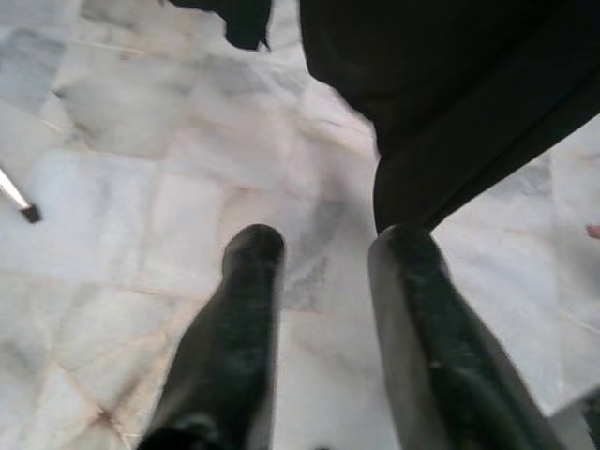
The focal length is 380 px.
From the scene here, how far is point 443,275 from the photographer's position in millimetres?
78

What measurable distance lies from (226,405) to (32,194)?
2.906ft

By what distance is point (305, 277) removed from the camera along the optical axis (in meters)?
0.714

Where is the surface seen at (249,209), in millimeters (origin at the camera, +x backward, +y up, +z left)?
(-765, 37, 106)

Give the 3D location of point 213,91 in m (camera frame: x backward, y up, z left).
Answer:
(-0.868, 0.316, 0.206)

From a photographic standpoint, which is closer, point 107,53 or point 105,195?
point 105,195

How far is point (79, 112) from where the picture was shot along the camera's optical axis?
829mm

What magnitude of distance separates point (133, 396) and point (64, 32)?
867mm

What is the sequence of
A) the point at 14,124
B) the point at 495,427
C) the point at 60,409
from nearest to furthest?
the point at 495,427 < the point at 60,409 < the point at 14,124

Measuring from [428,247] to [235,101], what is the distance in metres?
0.847

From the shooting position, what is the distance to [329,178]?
0.798 m

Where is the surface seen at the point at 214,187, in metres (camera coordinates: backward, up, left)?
(-0.782, 0.085, 0.183)

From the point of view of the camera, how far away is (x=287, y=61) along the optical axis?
2.996 ft

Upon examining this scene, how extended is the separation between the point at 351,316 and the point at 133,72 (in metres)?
0.739

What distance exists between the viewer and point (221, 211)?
0.762m

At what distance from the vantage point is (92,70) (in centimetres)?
87.0

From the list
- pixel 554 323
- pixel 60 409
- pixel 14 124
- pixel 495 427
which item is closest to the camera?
pixel 495 427

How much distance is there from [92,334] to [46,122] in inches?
19.30

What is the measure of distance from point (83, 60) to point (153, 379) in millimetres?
747

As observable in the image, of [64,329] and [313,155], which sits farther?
[313,155]

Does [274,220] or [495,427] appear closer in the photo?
[495,427]

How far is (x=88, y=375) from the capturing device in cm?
63.4

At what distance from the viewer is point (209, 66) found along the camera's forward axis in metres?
0.894
